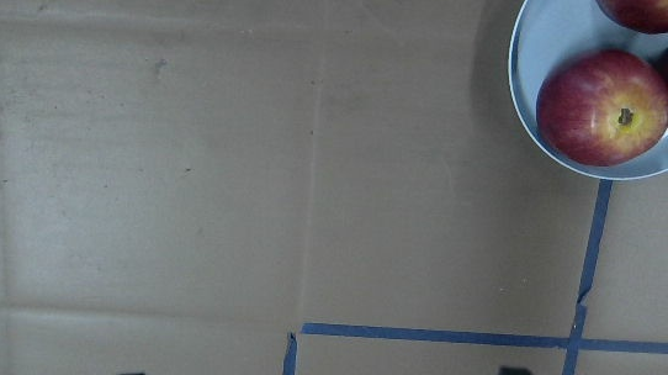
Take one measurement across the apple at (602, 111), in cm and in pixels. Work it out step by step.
Actual size ≈ 7.6 cm
Edge pixels: (602, 51), (602, 165)
Size in the image = 165 − 51 = 114 px
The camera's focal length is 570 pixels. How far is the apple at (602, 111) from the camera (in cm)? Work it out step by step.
Depth = focal length × actual size / size in the image = 570 × 7.6 / 114 = 38.0 cm
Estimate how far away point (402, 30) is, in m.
0.424
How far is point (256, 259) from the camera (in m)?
0.463
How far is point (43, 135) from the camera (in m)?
0.440
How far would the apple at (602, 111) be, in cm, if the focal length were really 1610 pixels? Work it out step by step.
Depth = focal length × actual size / size in the image = 1610 × 7.6 / 114 = 107.3 cm
